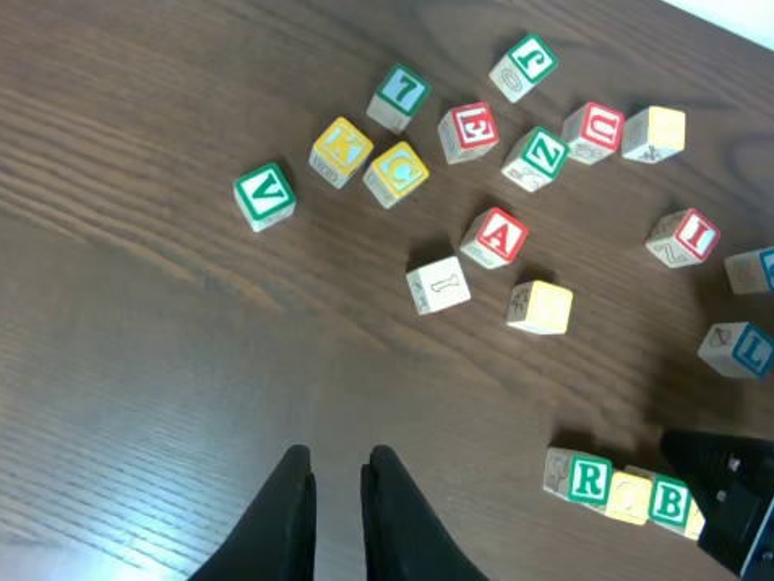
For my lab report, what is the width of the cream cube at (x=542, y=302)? 1.5 inches.
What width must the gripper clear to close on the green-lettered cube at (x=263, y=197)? 1.3 inches.
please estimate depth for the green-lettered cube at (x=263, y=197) 13.2 inches.
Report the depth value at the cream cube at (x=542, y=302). 14.0 inches.
